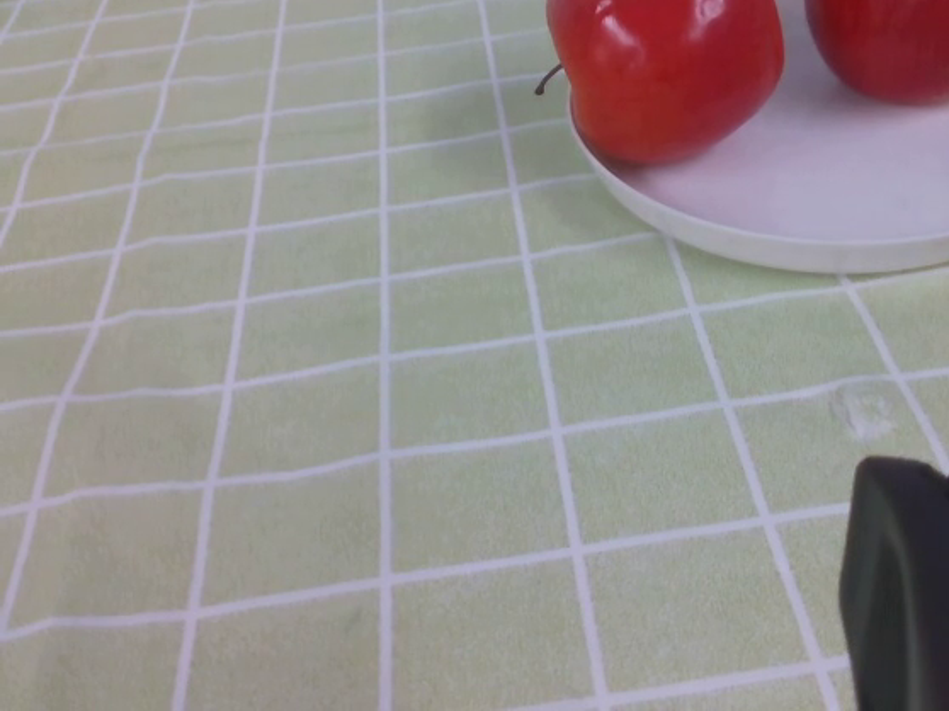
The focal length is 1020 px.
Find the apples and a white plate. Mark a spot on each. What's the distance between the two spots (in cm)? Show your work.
Apples: pixel (667, 36), depth ≈ 31.5 cm
White plate: pixel (851, 186), depth ≈ 34.8 cm
Offset across the image ≈ 7.8 cm
Depth offset = 34.8 − 31.5 = 3.3 cm
Total distance = √(offset across the image² + depth offset²) = √(7.8² + 3.3²) = 8.5 cm
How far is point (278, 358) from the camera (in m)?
0.322
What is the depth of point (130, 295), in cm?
35.4
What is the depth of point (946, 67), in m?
0.342
